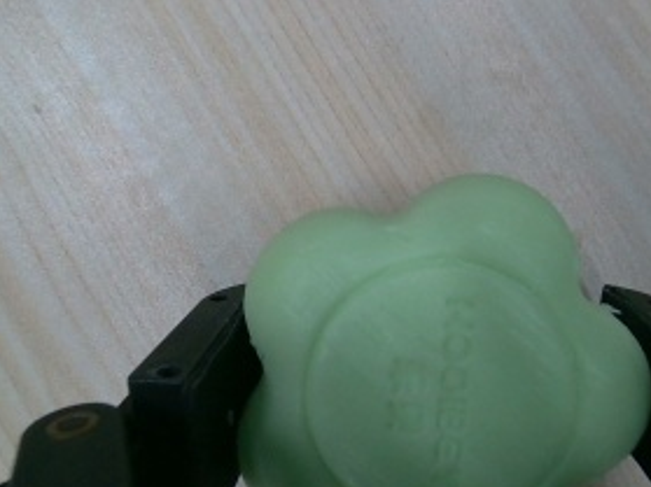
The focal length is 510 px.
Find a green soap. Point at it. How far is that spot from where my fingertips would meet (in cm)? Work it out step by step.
Where the fingertips would meet: pixel (419, 306), depth ≈ 11.2 cm
Green soap: pixel (451, 399), depth ≈ 7.1 cm
Ahead = object depth − fingertip depth = 7.1 − 11.2 = -4.1 cm
Right of the fingertips ≈ 0.1 cm
Down from the fingertips ≈ 1.1 cm
Distance = √(ahead² + right² + down²) = √((-4.1)² + 0.1² + 1.1²) = 4.2 cm
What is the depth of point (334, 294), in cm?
7.3
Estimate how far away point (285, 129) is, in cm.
10.4
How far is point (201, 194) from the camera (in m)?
0.105
